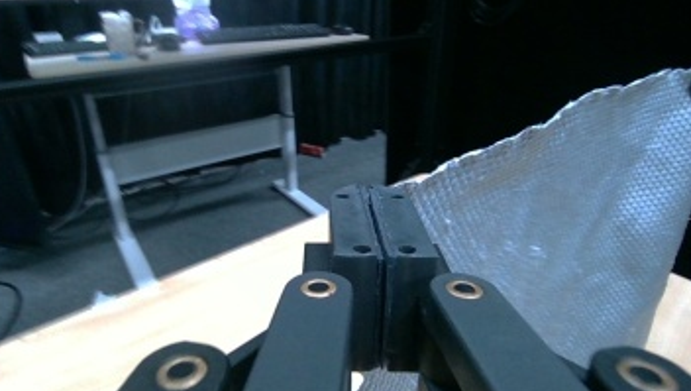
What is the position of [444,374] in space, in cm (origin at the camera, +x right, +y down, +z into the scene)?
(1.6, 2.8, 6.8)

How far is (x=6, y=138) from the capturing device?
1176 mm

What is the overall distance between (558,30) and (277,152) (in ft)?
4.74

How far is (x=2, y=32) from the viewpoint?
1.43 meters

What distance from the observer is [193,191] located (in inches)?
77.49

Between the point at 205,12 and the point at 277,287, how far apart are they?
1.23 m

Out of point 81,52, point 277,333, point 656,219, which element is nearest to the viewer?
point 277,333

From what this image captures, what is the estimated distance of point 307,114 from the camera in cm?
236.5

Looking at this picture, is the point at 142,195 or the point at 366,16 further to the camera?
the point at 366,16

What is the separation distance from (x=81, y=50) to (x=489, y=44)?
1.24 metres

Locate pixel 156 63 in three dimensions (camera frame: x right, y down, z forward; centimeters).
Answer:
(-46.6, -32.3, 102.3)

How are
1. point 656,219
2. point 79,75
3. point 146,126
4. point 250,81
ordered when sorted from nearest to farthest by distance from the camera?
point 656,219 < point 79,75 < point 146,126 < point 250,81

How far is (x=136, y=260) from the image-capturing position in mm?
1453

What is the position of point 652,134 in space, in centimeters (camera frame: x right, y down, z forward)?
(14.5, -2.9, 20.7)

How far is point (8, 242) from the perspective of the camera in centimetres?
135.7

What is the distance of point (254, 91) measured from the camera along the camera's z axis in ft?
6.75

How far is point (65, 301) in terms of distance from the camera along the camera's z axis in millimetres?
1314

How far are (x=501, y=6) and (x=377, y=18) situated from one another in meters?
1.20

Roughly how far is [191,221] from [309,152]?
844 mm

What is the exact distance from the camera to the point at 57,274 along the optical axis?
56.40 inches

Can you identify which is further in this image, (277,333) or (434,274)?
(434,274)

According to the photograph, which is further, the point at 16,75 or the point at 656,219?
the point at 16,75

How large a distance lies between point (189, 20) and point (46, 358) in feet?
4.14
